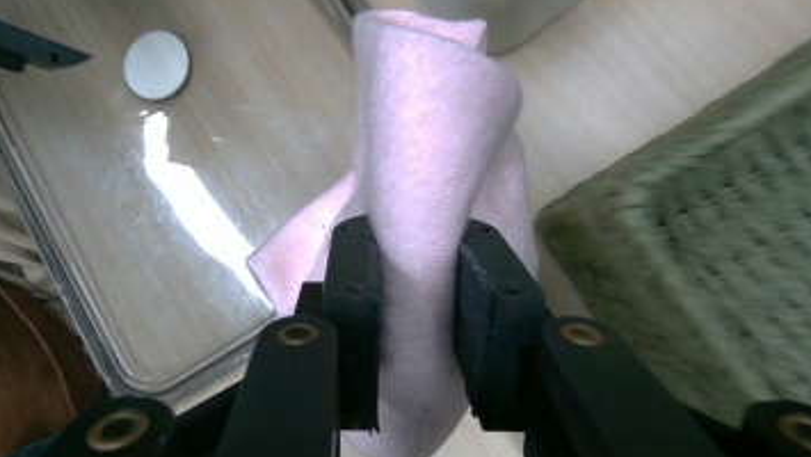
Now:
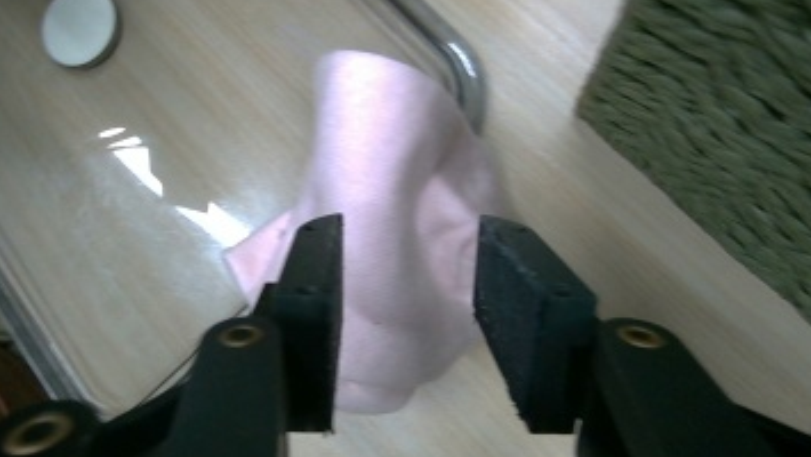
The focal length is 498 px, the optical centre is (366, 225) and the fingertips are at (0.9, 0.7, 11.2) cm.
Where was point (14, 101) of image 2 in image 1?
[90, 114]
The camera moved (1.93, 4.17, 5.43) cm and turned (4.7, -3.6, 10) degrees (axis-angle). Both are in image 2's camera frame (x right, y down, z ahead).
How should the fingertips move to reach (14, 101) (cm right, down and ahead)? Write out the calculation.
Same point in image 1: (90, 114)
Lens distortion: small
Without the rotation = (90, 114) rotated by (-4.7, 3.6, -10) degrees = (121, 203)
Disparity in x = 121 - 14 = 107 px
Pixels from centre = 121 - 366 = -245 px
Depth = (focal length * move right - pixels from centre * move ahead) / disparity = (498 * 1.93 - (-245) * 5.43) / 107 = (961.14 - (-1330.35)) / 107 = 2291.49 / 107 = 21.4 cm
Right of the camera ~ -15.3 cm
Down from the camera ~ -5.4 cm
Offset = (right, down, depth) - fingertips = (-15.3, -5.4, 21.4) - (0.9, 0.7, 11.2) = (-16.2, -6.1, 10.2) cm
Between the fingers? no
